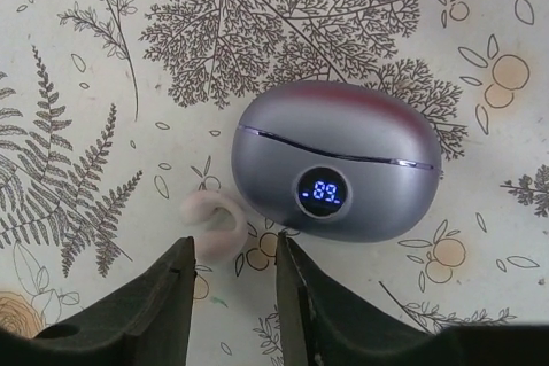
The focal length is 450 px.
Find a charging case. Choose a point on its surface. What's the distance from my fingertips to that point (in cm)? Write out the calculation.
Where the fingertips would meet: at (235, 247), depth ≈ 14.9 cm
Charging case: at (337, 161), depth ≈ 12.9 cm
Forward = object depth − fingertip depth = 12.9 − 14.9 = -2.0 cm
Right of the fingertips ≈ 2.9 cm
Down from the fingertips ≈ -2.7 cm
Total distance = √(forward² + right² + down²) = √((-2.0)² + 2.9² + (-2.7)²) = 4.4 cm
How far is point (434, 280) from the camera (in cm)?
15.3
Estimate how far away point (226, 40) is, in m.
0.161
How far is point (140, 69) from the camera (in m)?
0.172
